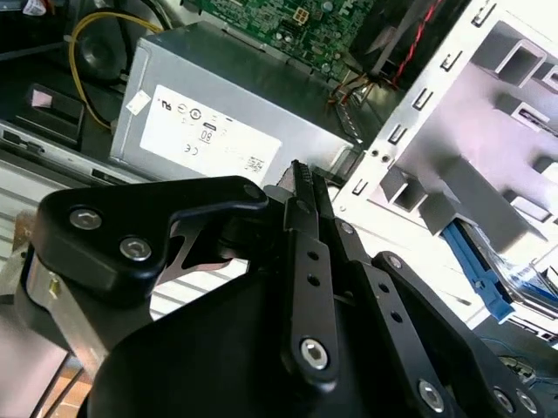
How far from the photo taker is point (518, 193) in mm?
380

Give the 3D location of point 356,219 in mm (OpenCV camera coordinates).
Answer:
(95, 16, 419)

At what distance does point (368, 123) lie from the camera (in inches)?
9.75

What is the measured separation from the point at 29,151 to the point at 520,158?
17.16 inches

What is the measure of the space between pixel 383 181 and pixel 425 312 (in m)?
0.30

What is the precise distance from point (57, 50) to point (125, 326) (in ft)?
1.13

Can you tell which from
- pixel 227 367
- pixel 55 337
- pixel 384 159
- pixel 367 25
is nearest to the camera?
pixel 227 367

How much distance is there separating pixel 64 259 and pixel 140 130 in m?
0.15

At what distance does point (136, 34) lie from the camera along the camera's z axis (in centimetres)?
31.7

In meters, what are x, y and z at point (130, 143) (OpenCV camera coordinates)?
(-0.091, -0.039, 0.212)

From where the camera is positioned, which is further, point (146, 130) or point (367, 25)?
point (367, 25)

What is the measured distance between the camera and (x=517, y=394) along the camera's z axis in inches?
3.11

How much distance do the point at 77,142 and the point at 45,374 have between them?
0.34 m

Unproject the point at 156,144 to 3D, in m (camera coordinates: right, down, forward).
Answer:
(-0.075, -0.039, 0.212)

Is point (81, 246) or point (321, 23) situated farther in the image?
point (321, 23)

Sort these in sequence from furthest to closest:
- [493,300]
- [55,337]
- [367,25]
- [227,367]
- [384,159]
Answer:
[493,300] > [367,25] > [384,159] > [55,337] > [227,367]

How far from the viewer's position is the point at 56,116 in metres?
0.21

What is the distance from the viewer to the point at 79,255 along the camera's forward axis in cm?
6.8

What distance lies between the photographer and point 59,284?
0.07 meters

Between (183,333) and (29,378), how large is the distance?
457 millimetres

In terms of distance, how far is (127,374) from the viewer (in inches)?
2.12

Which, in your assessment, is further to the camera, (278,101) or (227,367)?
(278,101)

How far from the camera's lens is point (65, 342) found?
8.1cm
